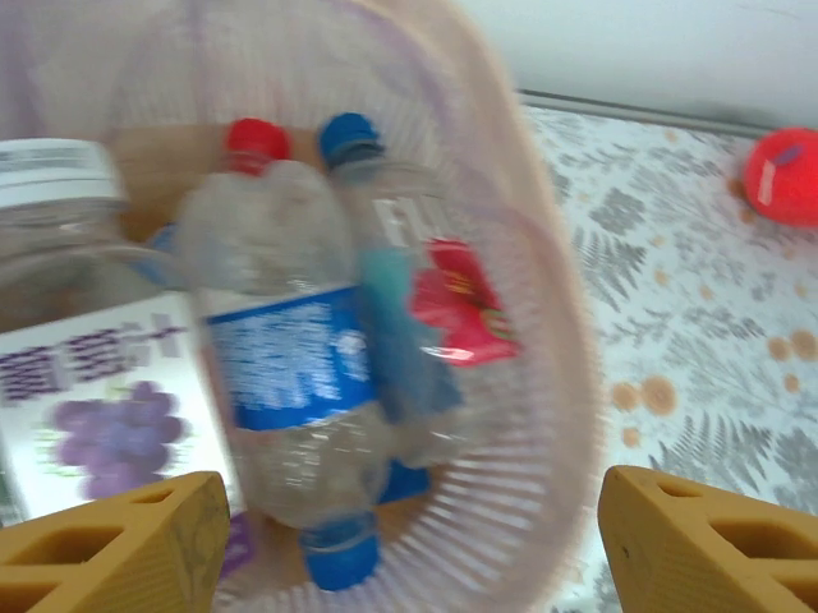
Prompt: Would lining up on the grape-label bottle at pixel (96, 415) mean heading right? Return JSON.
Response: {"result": false}

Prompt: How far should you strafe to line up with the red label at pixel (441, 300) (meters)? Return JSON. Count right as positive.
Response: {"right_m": 0.011}

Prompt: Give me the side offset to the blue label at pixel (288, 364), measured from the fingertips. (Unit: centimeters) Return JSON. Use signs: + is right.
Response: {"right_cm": -4.1}

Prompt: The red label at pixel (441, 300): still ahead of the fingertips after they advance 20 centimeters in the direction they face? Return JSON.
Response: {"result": false}

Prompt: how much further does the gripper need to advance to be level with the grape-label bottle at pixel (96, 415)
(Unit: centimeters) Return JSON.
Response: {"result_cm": 4.2}

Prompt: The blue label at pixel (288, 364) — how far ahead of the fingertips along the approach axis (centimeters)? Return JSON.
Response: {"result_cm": 7.2}

